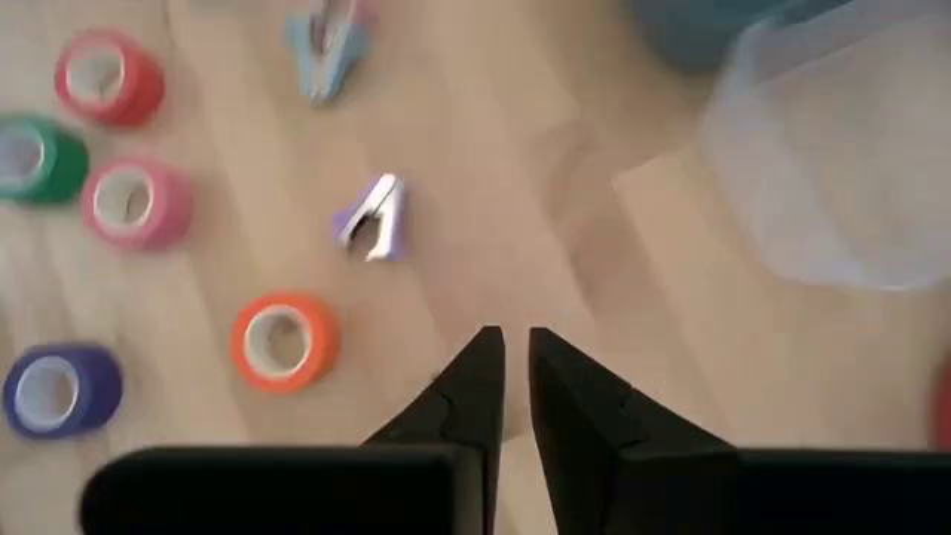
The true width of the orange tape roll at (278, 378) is 6.5 centimeters.
